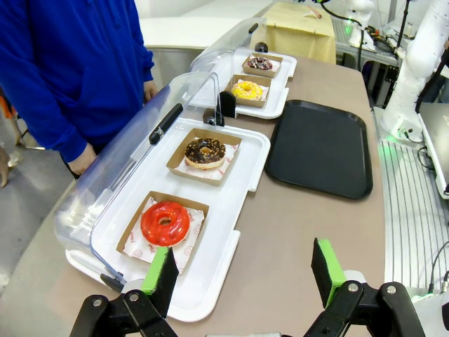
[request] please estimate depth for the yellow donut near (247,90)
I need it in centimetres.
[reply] 75.1 cm
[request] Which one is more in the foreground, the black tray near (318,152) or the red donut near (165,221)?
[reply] the red donut
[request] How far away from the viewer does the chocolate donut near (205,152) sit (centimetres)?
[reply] 58.1 cm
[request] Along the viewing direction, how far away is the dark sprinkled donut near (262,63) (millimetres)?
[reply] 882 mm
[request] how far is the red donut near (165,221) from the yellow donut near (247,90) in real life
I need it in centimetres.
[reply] 48.3 cm
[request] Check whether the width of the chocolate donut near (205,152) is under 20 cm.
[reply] yes
